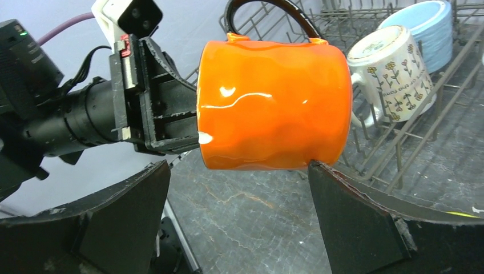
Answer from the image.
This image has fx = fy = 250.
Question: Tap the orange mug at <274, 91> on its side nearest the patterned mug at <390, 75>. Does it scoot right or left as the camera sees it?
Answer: Left.

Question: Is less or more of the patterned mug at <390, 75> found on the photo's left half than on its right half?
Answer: Less.

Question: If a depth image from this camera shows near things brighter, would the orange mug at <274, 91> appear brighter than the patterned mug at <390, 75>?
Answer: Yes.

